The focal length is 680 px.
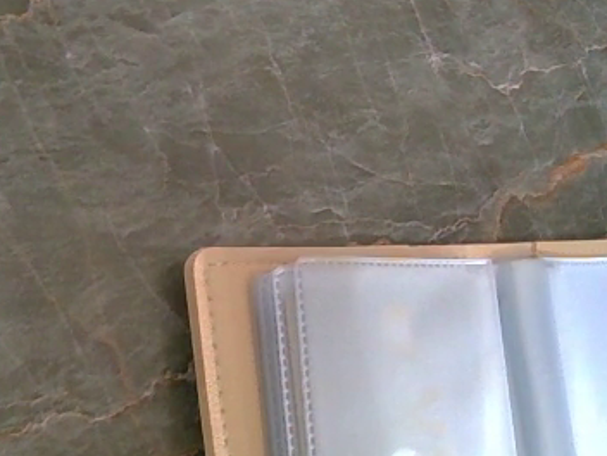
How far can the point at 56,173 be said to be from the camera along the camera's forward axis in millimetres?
126

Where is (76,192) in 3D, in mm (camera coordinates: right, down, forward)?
(-43, -7, 127)

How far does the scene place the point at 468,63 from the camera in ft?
0.632

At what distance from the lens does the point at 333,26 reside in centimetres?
17.0

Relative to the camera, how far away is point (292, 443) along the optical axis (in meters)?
0.125

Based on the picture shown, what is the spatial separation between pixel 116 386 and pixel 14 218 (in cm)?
3.6

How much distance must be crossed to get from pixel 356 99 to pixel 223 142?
40 millimetres

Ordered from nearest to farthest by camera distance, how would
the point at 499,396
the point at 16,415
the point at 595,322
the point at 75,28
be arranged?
the point at 16,415, the point at 75,28, the point at 499,396, the point at 595,322

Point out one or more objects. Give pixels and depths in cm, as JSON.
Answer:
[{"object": "open beige wallet", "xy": [473, 372], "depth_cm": 15.3}]

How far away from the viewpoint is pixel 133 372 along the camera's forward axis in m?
0.125

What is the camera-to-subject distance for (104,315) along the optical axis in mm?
124

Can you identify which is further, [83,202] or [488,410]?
[488,410]

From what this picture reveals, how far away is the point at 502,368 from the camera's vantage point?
0.159 meters

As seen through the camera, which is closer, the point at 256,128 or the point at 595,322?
the point at 256,128

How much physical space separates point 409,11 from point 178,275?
100 millimetres

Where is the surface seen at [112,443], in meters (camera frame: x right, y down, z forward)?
(-0.035, 0.039, 0.119)

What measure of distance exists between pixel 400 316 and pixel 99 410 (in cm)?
6.4

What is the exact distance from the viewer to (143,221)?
13.3cm
